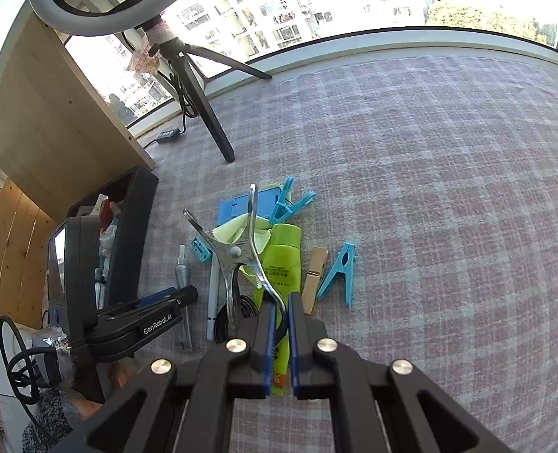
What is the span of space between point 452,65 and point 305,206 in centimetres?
33.4

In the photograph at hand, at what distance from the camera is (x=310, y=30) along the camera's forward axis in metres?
0.313

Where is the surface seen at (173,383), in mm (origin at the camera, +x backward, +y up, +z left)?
(-60, -48, 33)

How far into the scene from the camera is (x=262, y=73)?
0.345m

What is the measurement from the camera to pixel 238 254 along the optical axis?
0.137m

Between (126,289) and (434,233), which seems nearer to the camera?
(434,233)

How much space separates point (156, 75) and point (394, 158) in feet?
1.251

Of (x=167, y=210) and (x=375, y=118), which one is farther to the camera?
(x=167, y=210)

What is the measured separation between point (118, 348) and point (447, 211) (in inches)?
11.13

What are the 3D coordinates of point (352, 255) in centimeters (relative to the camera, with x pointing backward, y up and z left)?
(-19.7, -2.4, -6.1)

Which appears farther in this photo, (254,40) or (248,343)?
(254,40)

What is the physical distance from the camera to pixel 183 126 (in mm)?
402

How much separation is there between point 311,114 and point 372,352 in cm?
28.0

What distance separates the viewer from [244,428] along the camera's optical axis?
0.177 metres

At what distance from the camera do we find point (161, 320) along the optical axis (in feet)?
0.510

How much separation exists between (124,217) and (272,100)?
274mm

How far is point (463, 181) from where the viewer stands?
0.190 meters

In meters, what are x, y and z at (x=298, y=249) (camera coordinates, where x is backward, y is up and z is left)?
(-0.214, -0.020, -0.017)

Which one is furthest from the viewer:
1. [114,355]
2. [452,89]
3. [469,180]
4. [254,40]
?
[254,40]

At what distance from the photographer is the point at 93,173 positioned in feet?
1.283

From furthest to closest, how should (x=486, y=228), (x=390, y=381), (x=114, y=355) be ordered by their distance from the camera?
1. (x=486, y=228)
2. (x=114, y=355)
3. (x=390, y=381)

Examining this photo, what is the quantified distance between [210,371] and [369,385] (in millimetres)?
47

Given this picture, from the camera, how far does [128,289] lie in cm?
28.1
